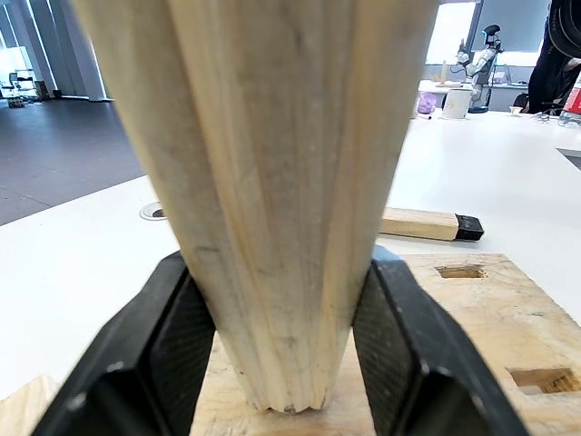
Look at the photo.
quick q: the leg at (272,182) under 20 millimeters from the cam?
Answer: no
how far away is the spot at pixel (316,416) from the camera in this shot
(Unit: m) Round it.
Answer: The spot at pixel (316,416) sits about 0.12 meters away.
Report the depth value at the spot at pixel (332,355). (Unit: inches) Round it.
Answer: Roughly 4 inches.
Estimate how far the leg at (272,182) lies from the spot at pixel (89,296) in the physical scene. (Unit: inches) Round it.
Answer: I'd say 9 inches.
